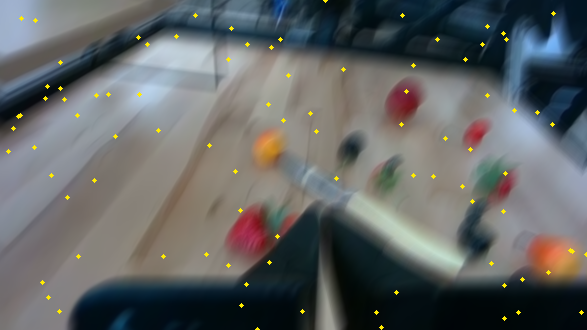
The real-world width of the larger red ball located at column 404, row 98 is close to 4.7 centimetres.
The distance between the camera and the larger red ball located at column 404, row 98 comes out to 42.8 centimetres.
